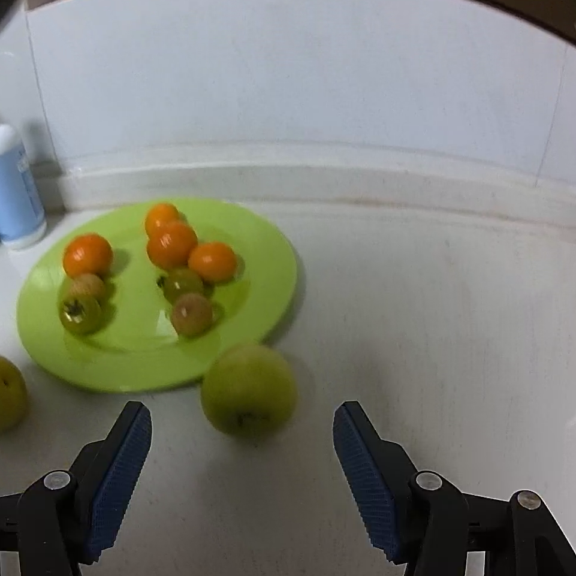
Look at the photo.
Q: Is the large green fruit @ [248, 392]'s width under 1 in?
A: no
Q: What's the depth of the large green fruit @ [248, 392] in this frame in inches? Leave out the unit.
A: 6.6
Q: For this image, determine the depth of the green plate @ [138, 351]. Measure in inches. Leave out the unit.
A: 9.2
Q: Can you measure the green plate @ [138, 351] to the large green fruit @ [248, 392] in inches? Leave out the unit.
A: 3.8
